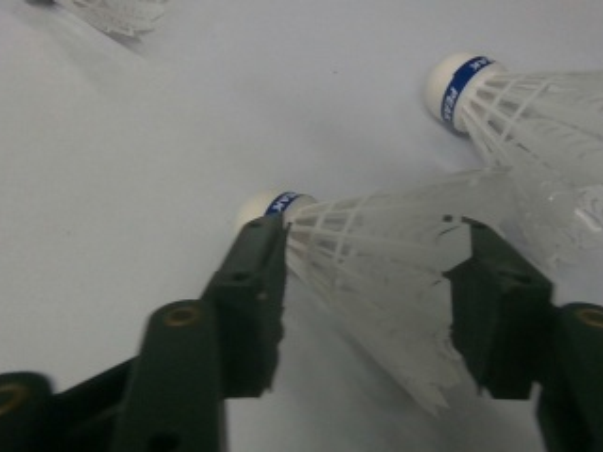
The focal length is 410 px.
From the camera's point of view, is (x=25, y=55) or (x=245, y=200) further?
(x=25, y=55)

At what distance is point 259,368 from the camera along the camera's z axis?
7.3cm

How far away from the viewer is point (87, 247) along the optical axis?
0.517ft

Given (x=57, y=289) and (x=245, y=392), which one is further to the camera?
(x=57, y=289)

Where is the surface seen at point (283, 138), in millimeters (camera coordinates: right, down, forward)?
(-7, -35, 165)

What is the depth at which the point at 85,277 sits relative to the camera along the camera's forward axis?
15.3cm

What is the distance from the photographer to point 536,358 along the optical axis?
0.068m

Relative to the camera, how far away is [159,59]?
18.9cm

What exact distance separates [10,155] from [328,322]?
0.153 m

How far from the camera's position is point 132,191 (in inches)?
6.46

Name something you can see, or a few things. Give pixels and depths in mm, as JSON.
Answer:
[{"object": "shuttlecock", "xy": [366, 255], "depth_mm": 89}]

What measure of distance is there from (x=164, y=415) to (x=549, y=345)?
5.9 cm

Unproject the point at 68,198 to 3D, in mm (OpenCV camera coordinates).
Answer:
(-92, -11, 167)

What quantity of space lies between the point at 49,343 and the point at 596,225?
0.191 metres

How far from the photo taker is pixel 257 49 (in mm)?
184

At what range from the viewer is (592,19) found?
168mm

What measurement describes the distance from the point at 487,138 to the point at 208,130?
10.7cm

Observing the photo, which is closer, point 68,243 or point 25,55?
point 68,243
